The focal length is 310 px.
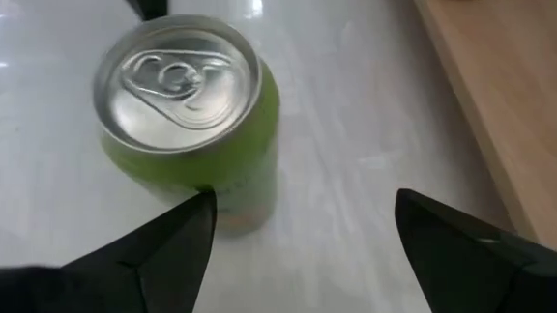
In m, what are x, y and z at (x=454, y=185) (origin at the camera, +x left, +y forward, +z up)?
(-0.124, 0.221, -0.021)

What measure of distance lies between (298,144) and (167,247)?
172 mm

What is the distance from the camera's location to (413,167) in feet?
0.742

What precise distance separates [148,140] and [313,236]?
0.138 metres

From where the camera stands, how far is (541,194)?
0.170 m

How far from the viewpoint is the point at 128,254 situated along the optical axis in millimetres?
62

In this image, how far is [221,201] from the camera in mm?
123

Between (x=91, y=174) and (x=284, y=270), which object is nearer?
(x=284, y=270)

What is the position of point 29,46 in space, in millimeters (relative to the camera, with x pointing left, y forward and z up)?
(219, 268, 96)

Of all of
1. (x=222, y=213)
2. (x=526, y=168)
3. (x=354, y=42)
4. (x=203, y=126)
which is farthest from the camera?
(x=354, y=42)

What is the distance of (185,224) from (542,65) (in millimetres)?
247

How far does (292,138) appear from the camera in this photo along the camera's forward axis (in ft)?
0.769

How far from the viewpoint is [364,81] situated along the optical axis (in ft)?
0.842

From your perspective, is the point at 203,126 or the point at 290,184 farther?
the point at 290,184

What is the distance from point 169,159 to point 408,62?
0.773ft

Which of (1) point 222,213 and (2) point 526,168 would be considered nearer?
(1) point 222,213

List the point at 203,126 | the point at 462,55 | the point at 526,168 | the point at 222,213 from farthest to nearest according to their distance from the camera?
the point at 462,55 → the point at 526,168 → the point at 222,213 → the point at 203,126

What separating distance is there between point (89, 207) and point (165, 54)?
155 millimetres

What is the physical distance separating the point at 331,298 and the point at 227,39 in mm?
159

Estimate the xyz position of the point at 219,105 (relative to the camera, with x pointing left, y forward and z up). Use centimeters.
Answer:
(1.9, 10.1, 1.6)

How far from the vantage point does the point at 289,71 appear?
0.851ft

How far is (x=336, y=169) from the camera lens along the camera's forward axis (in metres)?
0.225

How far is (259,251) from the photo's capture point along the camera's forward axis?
0.201 metres
